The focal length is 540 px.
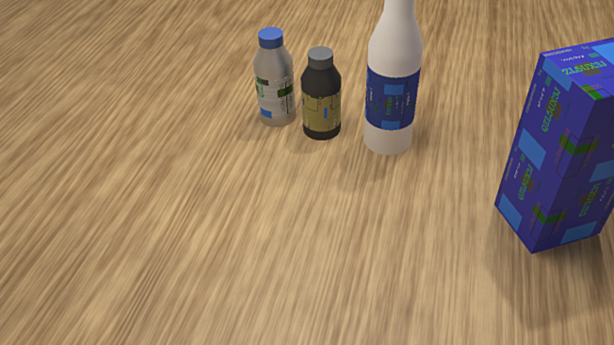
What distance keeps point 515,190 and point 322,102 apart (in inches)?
9.43

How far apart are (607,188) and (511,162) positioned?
0.089m

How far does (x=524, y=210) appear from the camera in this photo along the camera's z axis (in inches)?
21.49

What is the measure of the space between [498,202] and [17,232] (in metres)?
0.531

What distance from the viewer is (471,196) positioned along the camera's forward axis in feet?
2.007

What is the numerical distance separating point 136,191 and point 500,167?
0.433m

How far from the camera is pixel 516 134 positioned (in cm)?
52.7

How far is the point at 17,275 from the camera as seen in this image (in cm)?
55.5

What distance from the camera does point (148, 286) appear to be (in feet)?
1.775

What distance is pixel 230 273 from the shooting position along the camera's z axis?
54.8 centimetres

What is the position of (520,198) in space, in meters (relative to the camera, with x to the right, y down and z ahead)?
(0.216, 0.026, 0.547)

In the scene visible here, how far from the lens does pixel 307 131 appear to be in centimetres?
68.9

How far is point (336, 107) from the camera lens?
0.662 meters

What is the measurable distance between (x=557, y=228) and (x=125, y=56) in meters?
0.664

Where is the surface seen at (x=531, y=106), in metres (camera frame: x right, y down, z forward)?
(0.206, -0.060, 0.494)

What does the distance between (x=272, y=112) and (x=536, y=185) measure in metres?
0.330

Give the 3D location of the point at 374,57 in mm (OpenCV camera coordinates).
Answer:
(73, -125, 582)

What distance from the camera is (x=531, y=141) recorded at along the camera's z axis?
50.6 cm
